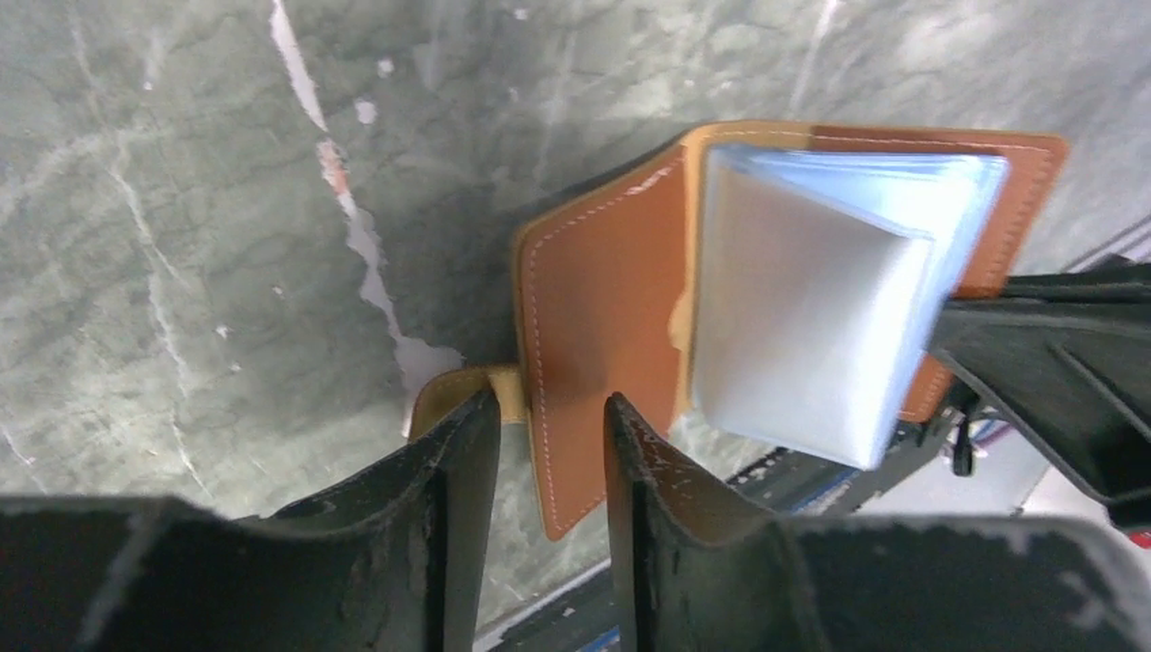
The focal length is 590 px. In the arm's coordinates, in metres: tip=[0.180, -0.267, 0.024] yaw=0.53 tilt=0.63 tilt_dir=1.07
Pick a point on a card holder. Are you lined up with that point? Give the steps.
Card holder: at (606, 257)
Where the gripper would land, going straight down: (544, 392)
Offset right in the image ≈ 0.020 m
Offset up in the image ≈ 0.031 m
Image right, in the arm's axes = (cos(yaw), sin(yaw)) = (cos(0.53), sin(0.53)) = (0.863, 0.506)
Image up, in the arm's axes = (-sin(yaw), cos(yaw)) = (-0.506, 0.863)
Move = offset right × image right + offset up × image up = 0.020 × (0.863, 0.506) + 0.031 × (-0.506, 0.863) = (0.002, 0.037) m
Goal = tip + move = (0.180, -0.267) + (0.002, 0.037) = (0.182, -0.230) m
Length of the move = √(0.002² + 0.037²) = 0.037 m
Lined up (within 0.02 m)? 0.037 ≥ 0.02, so no
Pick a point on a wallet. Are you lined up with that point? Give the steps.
Wallet: at (828, 279)
Where the gripper would land, going straight down: (544, 392)
Offset right in the image ≈ 0.071 m
Offset up in the image ≈ 0.026 m
Image right, in the arm's axes = (cos(yaw), sin(yaw)) = (cos(0.53), sin(0.53)) = (0.863, 0.506)
Image up, in the arm's axes = (-sin(yaw), cos(yaw)) = (-0.506, 0.863)
Move = offset right × image right + offset up × image up = 0.071 × (0.863, 0.506) + 0.026 × (-0.506, 0.863) = (0.048, 0.058) m
Goal = tip + move = (0.180, -0.267) + (0.048, 0.058) = (0.228, -0.209) m
Length of the move = √(0.048² + 0.058²) = 0.075 m
Lined up (within 0.02 m)? 0.075 ≥ 0.02, so no
